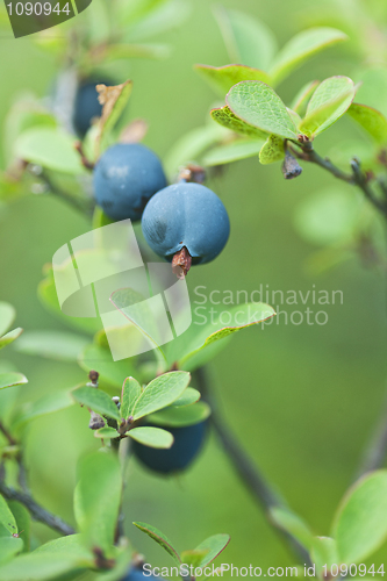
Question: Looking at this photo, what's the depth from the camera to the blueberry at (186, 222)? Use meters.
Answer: Approximately 0.070 m.

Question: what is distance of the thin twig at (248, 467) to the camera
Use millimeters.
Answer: Approximately 94 mm.

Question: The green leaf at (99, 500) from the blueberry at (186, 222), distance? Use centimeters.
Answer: Approximately 2.5 cm.

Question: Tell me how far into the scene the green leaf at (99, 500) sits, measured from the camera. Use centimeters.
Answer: Approximately 6.2 cm.

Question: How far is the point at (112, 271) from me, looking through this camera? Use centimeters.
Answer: Approximately 8.0 cm.

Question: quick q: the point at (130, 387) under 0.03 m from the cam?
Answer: No.

